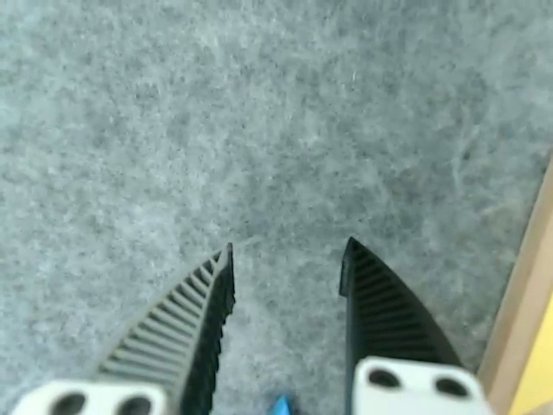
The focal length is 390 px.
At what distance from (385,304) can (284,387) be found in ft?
0.207

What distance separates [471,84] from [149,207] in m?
0.109

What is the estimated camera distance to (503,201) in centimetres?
13.0

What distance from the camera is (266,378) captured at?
0.138m

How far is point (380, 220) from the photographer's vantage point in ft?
0.423

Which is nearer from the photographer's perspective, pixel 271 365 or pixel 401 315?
pixel 401 315

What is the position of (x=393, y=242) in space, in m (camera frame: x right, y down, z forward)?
(0.042, 0.013, 0.130)

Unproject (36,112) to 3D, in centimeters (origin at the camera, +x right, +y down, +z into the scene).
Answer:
(-7.0, -2.7, 12.0)

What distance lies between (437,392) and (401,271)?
0.210 feet

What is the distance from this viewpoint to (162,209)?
12.6 cm

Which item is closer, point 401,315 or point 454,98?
point 401,315

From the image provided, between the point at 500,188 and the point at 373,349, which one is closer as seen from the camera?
the point at 373,349

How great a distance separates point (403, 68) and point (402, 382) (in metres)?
0.091

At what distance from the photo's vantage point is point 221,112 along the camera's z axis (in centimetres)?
12.2

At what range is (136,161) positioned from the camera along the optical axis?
0.402 feet

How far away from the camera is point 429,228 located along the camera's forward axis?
0.130 metres

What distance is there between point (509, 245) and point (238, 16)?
0.115 m

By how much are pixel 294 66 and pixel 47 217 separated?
0.091 metres

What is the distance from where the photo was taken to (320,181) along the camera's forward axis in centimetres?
12.6

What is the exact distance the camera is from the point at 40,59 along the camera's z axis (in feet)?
0.386

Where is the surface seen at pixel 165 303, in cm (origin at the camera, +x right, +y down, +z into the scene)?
(-2.5, 2.5, 9.6)
